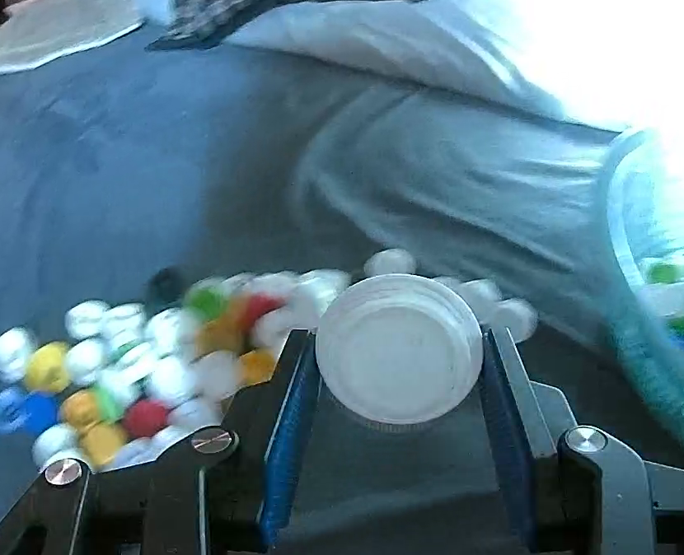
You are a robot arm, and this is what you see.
Tell me the distance between the camera and the spot at <555, 449>.
Answer:
7.8 cm.
Guess how far the spot at <683, 398> is from the lens.
Answer:
22.5 cm.
Compute the depth of the wide white cap at <397, 348> in camera coordinates.
Answer:
11.3 cm.
Depth reading at the spot at <569, 515>?
Answer:
6.8 cm.
Is the distance from the camera to the spot at <548, 174> smaller than the distance from the camera to the spot at <130, 412>? Yes or no?
Answer:
No.
Which lies at the greater depth: the spot at <509, 11> or the spot at <353, 295>?
Answer:
The spot at <509, 11>.
Calculate the distance from the wide white cap at <397, 348> to the spot at <353, 295>.
Answer:
1.7 cm.
